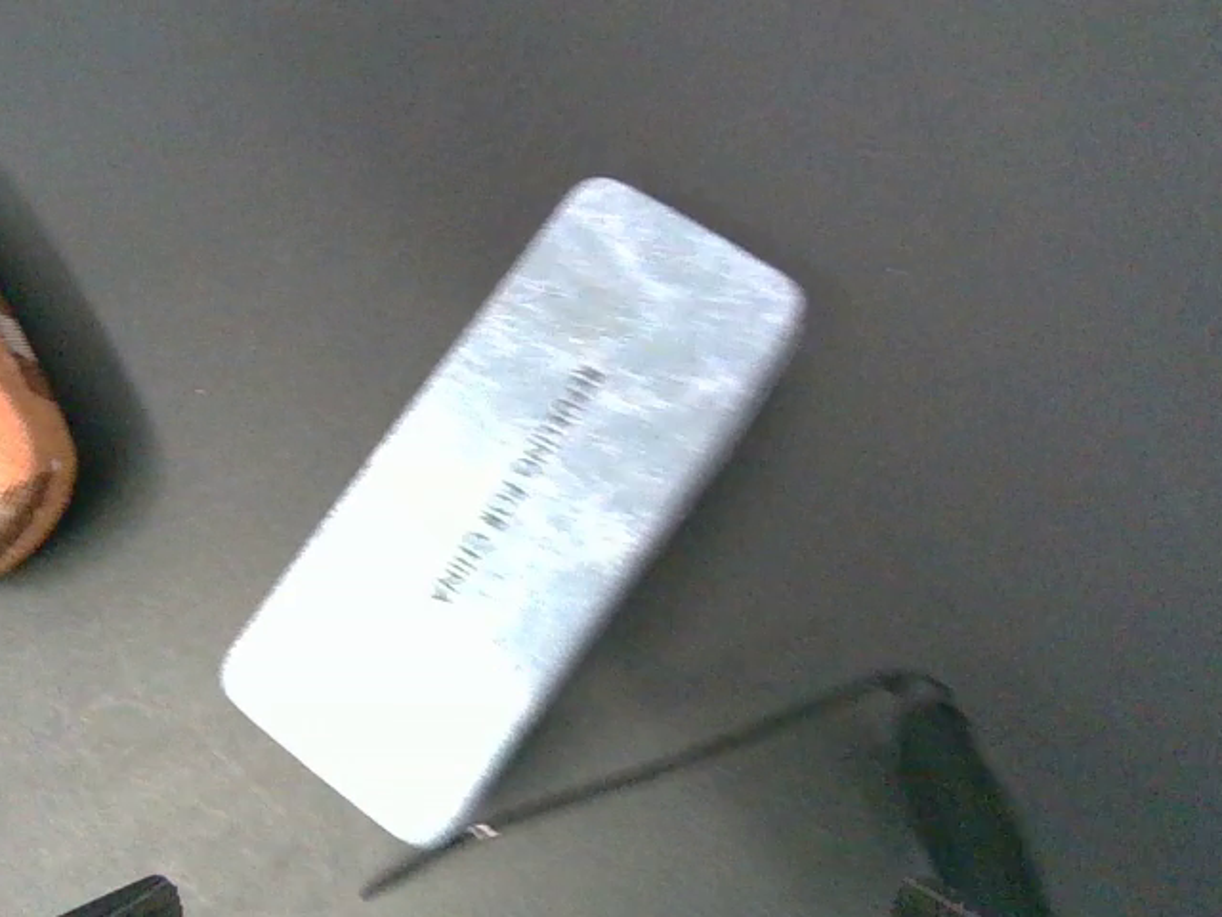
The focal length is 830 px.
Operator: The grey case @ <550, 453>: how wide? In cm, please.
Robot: 6.7 cm
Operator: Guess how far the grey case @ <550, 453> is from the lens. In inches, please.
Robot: 7.7 in
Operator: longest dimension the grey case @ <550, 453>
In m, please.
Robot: 0.158 m
